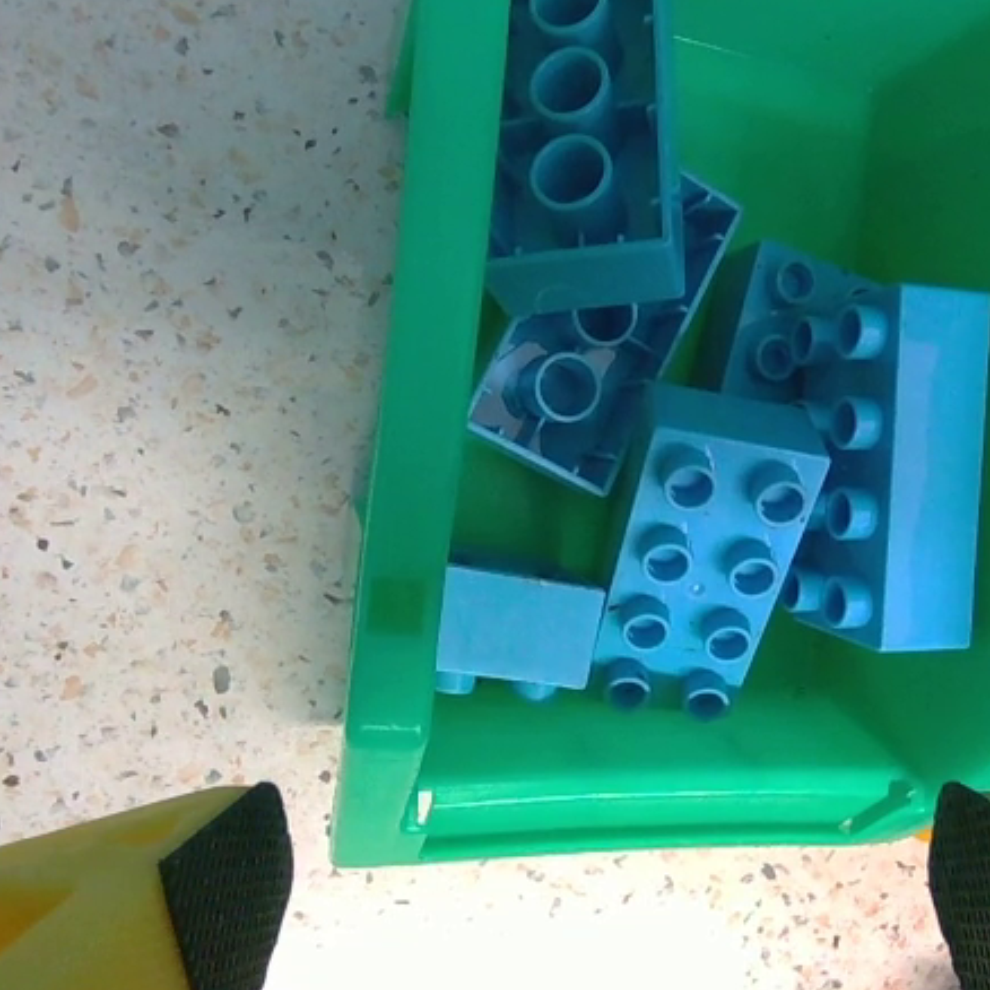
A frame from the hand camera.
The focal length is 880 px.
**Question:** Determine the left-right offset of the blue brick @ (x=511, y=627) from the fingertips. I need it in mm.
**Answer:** Should be 18 millimeters to the left.

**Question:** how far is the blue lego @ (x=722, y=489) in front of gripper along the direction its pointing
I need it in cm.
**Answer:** Around 7.1 centimeters forward.

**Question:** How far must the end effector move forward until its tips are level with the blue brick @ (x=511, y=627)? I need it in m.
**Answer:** 0.063 meters ahead.

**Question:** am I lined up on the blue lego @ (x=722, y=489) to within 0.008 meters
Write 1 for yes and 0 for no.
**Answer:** 0

